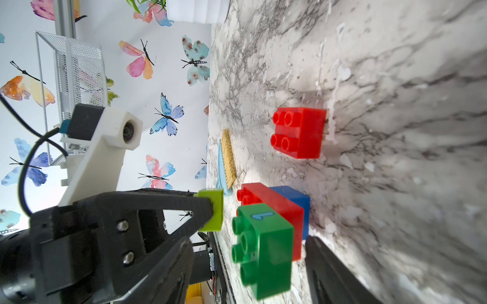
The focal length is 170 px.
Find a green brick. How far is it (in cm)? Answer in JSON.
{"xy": [262, 249], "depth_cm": 8.1}
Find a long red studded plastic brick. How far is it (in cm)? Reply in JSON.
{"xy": [254, 193], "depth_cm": 13.2}
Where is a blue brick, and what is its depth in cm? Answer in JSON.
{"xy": [286, 191], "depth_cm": 14.0}
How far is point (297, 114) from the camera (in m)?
0.112
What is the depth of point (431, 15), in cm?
6.6
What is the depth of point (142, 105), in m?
0.590
